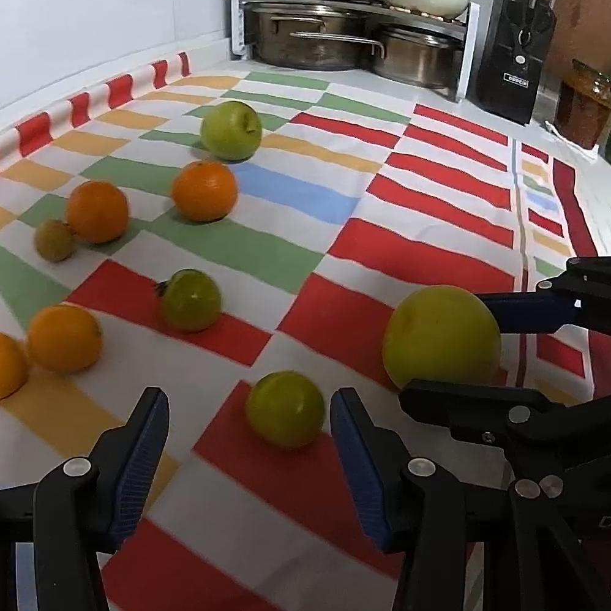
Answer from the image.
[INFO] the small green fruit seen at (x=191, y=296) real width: 3 cm
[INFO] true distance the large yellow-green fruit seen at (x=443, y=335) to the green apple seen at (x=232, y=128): 22 cm
